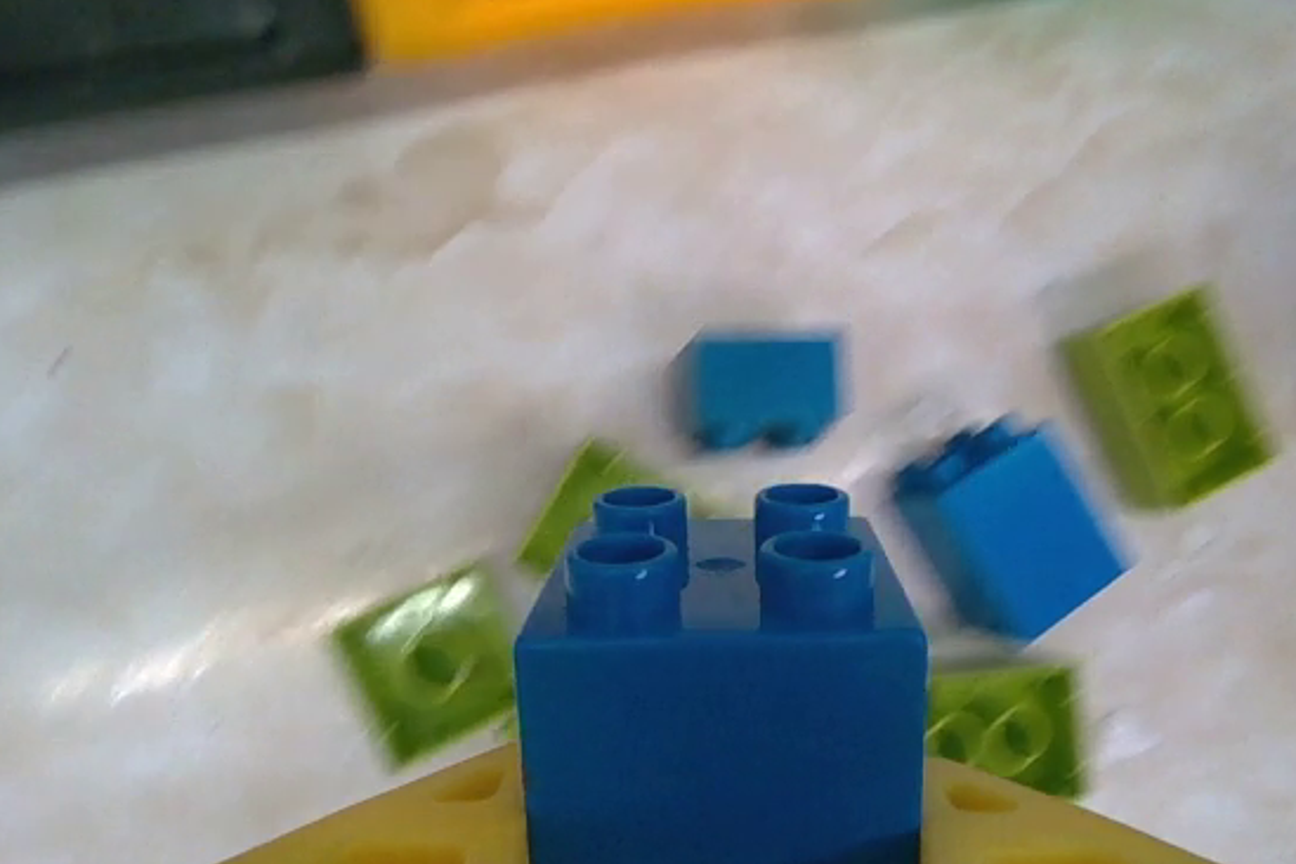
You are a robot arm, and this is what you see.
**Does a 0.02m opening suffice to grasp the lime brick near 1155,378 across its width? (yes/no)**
No.

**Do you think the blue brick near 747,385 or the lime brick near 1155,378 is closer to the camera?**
The blue brick.

